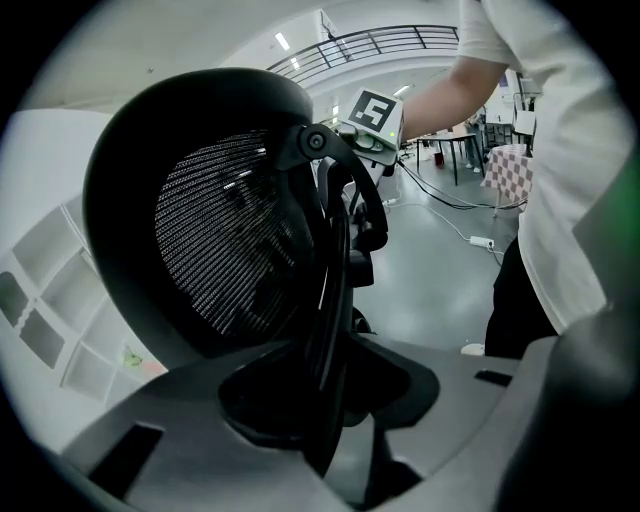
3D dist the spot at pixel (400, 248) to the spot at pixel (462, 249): 571 millimeters
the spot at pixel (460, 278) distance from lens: 880 millimeters
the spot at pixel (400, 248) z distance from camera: 1386 millimeters
